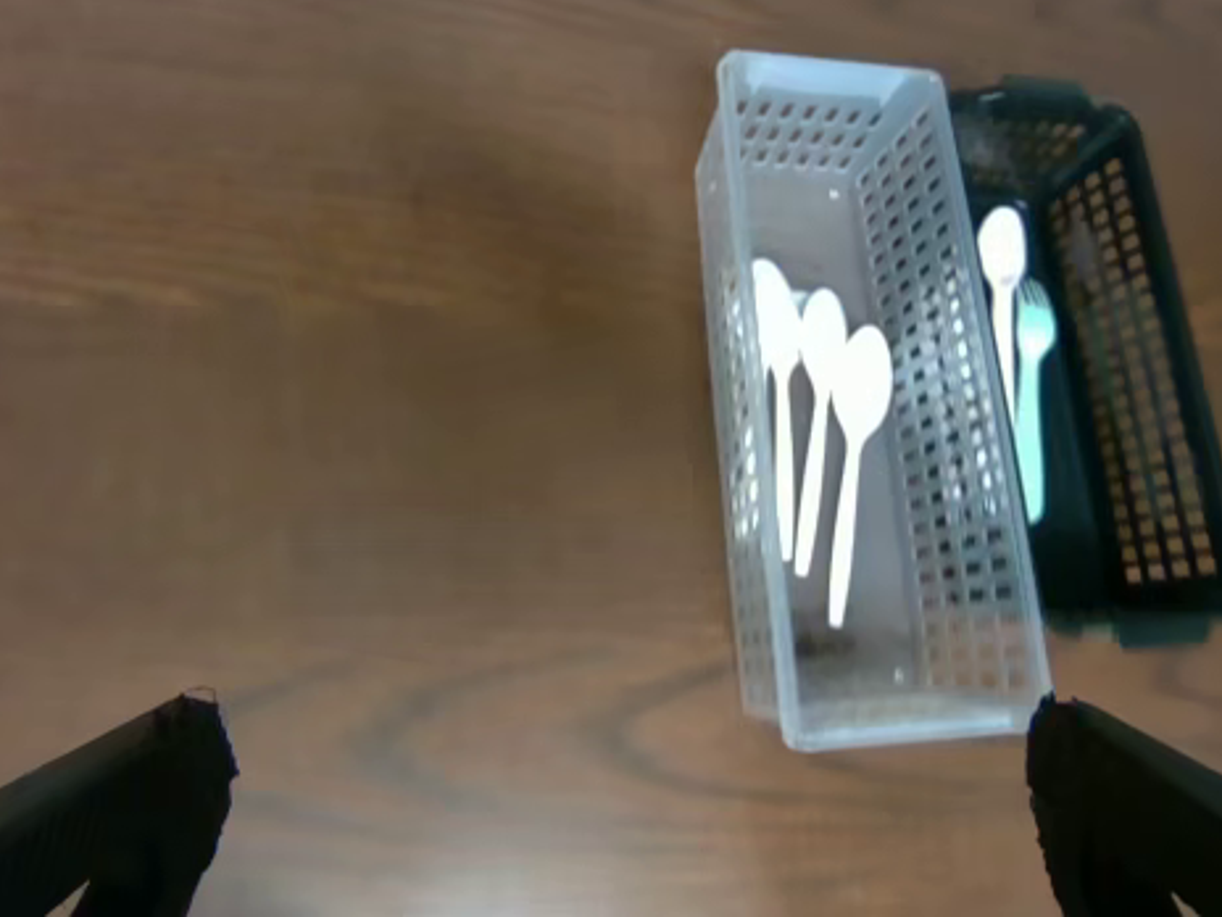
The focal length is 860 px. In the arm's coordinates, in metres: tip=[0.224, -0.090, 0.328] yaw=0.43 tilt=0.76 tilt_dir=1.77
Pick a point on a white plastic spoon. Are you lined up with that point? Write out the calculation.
White plastic spoon: at (862, 388)
Spot straight below the gripper: (464, 701)
Offset right in the image ≈ 0.210 m
Offset up in the image ≈ 0.172 m
Image right, in the arm's axes = (cos(yaw), sin(yaw)) = (cos(0.43), sin(0.43)) = (0.909, 0.417)
Image up, in the arm's axes = (-sin(yaw), cos(yaw)) = (-0.417, 0.909)
Move = offset right · image right + offset up · image up = 0.210 · (0.909, 0.417) + 0.172 · (-0.417, 0.909) = (0.119, 0.244) m
Goal = tip + move = (0.224, -0.090) + (0.119, 0.244) = (0.343, 0.154) m
Length of the move = √(0.119² + 0.244²) = 0.271 m
Lined up (within 0.02 m)? 0.271 ≥ 0.02, so no
